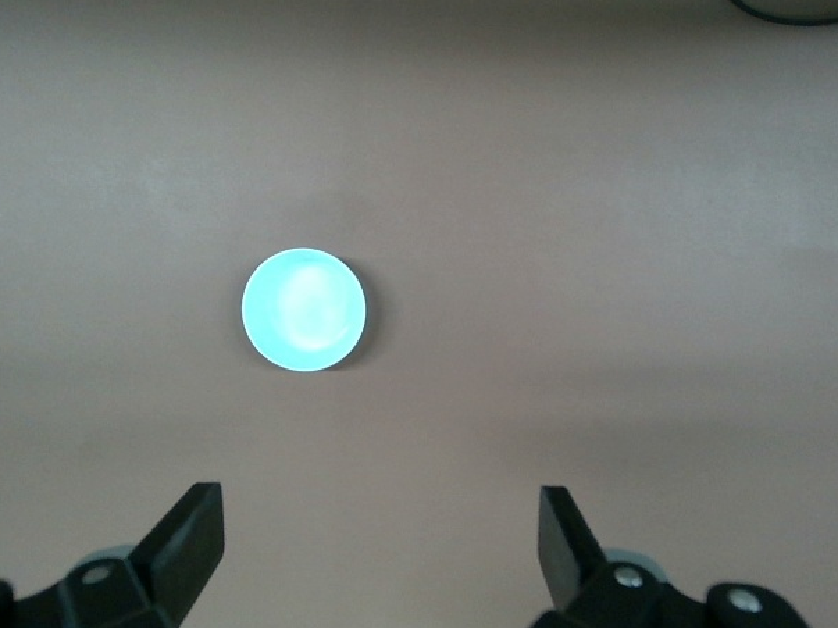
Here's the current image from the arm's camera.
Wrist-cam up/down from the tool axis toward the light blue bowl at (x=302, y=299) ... up
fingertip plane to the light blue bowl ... 39.3 centimetres
